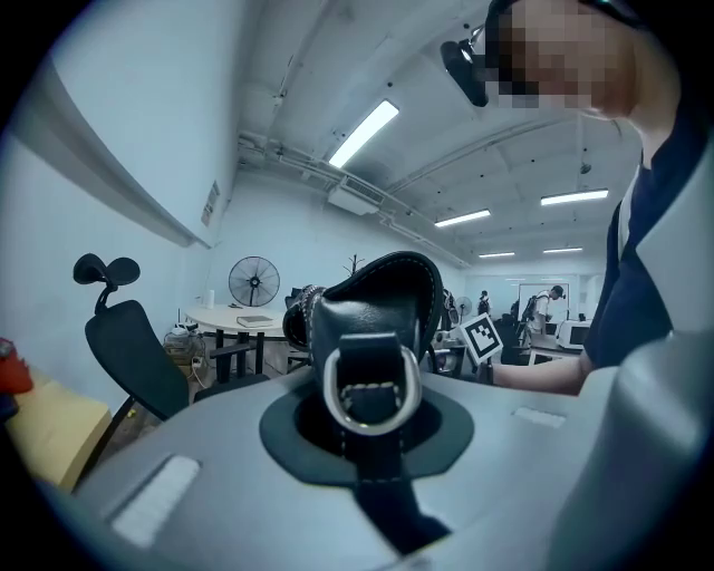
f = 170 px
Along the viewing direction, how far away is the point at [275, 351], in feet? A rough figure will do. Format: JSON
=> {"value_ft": 8}
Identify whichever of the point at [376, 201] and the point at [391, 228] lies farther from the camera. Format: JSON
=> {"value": "point at [391, 228]"}
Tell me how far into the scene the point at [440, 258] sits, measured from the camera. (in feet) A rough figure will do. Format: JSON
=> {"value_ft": 17}
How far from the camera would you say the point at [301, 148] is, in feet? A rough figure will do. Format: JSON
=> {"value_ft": 7}
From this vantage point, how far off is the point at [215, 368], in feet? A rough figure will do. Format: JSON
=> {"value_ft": 5}
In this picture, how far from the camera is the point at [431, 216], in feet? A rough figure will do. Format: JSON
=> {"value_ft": 15}
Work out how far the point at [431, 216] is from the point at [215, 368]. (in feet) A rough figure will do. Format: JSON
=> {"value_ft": 18}
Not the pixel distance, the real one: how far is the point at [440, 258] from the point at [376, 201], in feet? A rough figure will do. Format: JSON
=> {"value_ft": 11}
